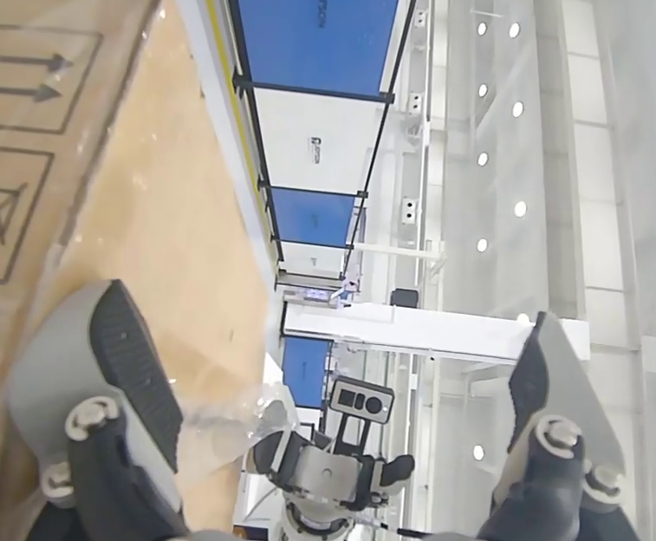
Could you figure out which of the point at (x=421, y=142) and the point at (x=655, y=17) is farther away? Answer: Of the point at (x=421, y=142) and the point at (x=655, y=17), the more remote from the camera is the point at (x=421, y=142).
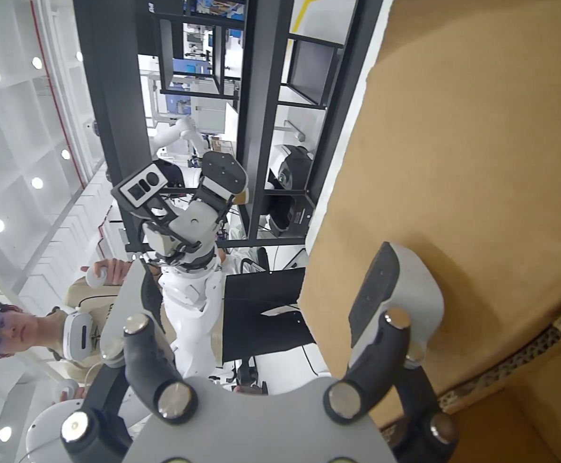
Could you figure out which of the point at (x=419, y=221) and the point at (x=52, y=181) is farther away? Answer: Of the point at (x=419, y=221) and the point at (x=52, y=181), the more remote from the camera is the point at (x=52, y=181).
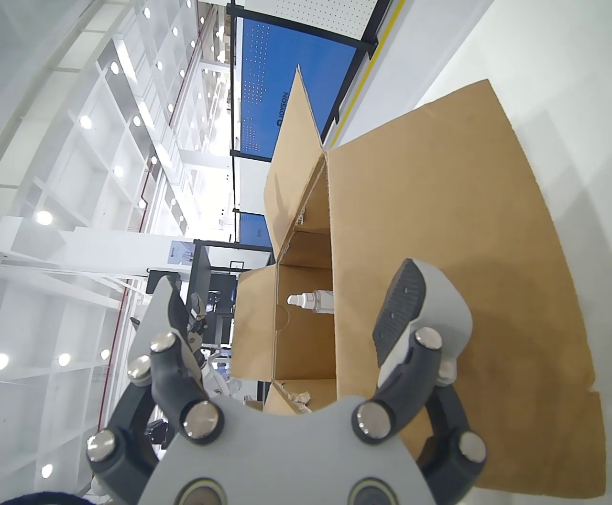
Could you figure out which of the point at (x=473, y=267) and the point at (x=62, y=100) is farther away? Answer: Of the point at (x=473, y=267) and the point at (x=62, y=100), the more remote from the camera is the point at (x=62, y=100).
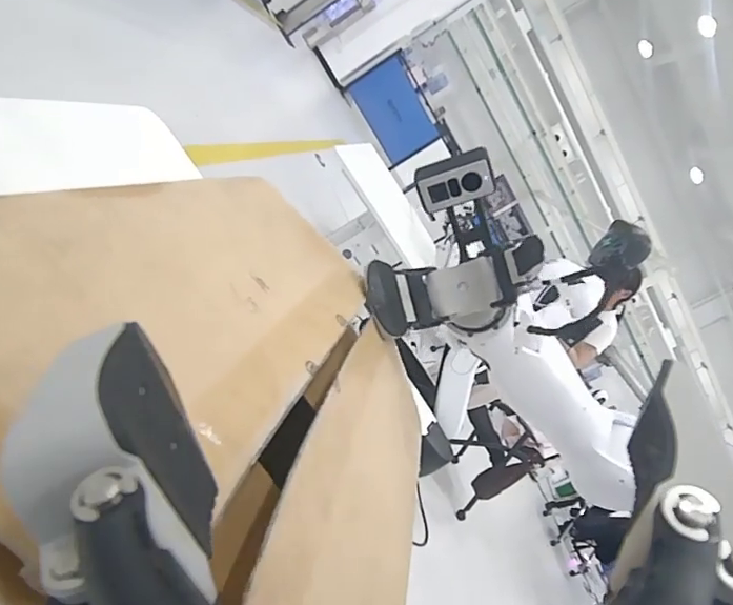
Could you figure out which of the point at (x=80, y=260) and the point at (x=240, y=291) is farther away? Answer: Of the point at (x=80, y=260) and the point at (x=240, y=291), the more remote from the camera is the point at (x=240, y=291).
